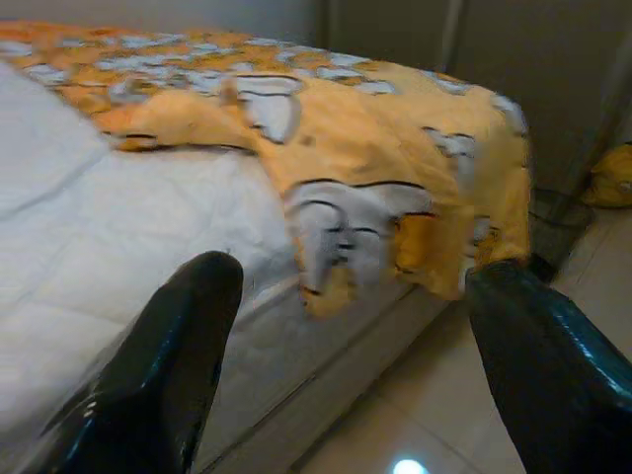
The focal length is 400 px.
Tell me how much more distant pixel <224, 445> is than pixel <32, 396>. Give it in metres. Digits only.
0.204

Next: pixel <116, 315> or pixel <299, 416>, which is closer to the camera?
pixel <116, 315>

Pick the nearer of pixel <327, 354> and pixel <90, 47>.
pixel <327, 354>

distance from pixel <116, 315> to pixel <355, 342> in metres? Digits only.
0.448

From the camera, how far is pixel <355, 342> in metres? Digits only.
0.731

Distance, pixel <90, 47> to pixel <299, 416> in metres? Digits only.
1.139

